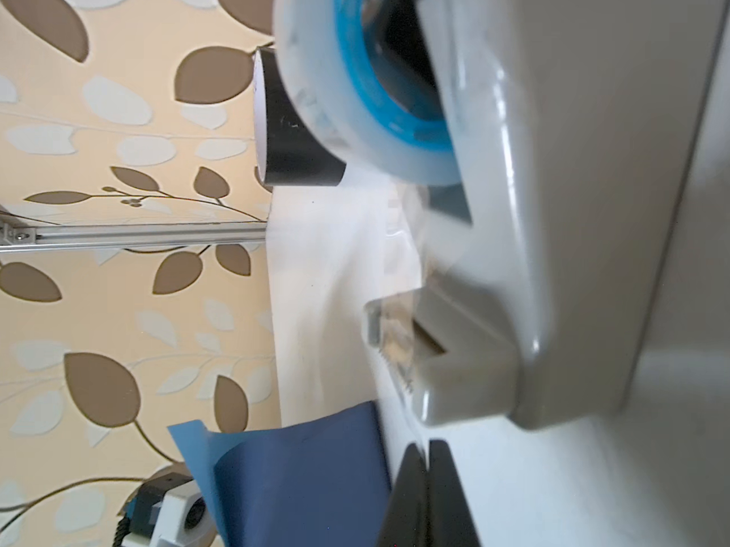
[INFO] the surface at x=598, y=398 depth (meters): 0.071
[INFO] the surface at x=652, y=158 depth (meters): 0.054
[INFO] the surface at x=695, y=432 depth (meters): 0.062
